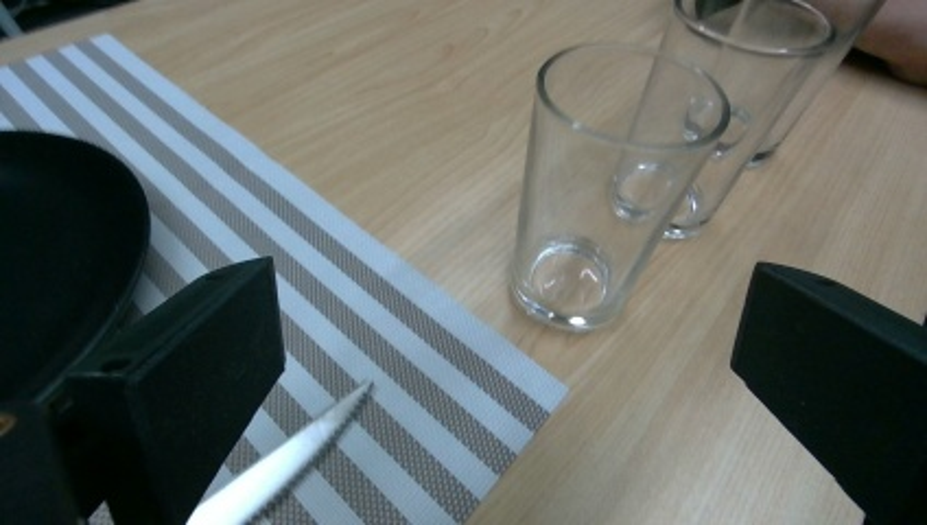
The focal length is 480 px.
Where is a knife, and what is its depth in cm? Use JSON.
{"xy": [237, 504], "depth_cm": 17.0}
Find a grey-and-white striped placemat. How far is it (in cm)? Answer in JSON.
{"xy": [464, 399], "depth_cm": 20.3}
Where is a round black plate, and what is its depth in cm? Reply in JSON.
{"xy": [75, 224], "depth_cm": 24.4}
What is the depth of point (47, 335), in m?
0.20
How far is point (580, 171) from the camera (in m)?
0.15
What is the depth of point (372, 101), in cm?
33.6
